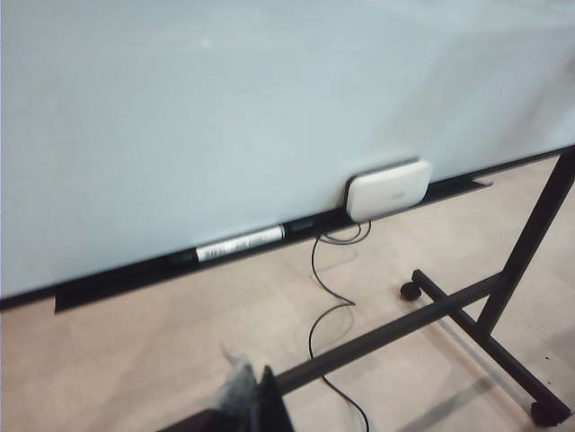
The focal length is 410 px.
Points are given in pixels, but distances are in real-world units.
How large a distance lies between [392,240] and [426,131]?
1059mm

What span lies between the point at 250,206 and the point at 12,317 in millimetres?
1080

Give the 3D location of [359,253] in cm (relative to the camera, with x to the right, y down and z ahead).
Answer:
(23.6, 13.2, 148.9)

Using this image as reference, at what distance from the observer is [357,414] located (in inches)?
39.89

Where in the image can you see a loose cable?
(330,290)

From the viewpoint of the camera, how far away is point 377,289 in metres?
1.351

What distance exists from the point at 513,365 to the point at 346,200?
0.811 metres

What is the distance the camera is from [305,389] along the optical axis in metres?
1.056

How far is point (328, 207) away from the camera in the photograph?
1.731 feet

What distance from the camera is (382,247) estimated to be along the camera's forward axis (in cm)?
152.0

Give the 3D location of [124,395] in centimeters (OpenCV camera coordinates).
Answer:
(-42.3, 44.1, 101.6)

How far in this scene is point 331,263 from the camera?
4.724 ft

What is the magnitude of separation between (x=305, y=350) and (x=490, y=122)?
79.6 cm

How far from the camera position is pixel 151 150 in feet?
1.219

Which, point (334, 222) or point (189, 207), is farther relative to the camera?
point (334, 222)

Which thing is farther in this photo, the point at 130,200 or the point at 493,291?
the point at 493,291

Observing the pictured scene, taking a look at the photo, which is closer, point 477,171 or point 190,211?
point 190,211

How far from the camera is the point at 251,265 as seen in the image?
1.408 metres
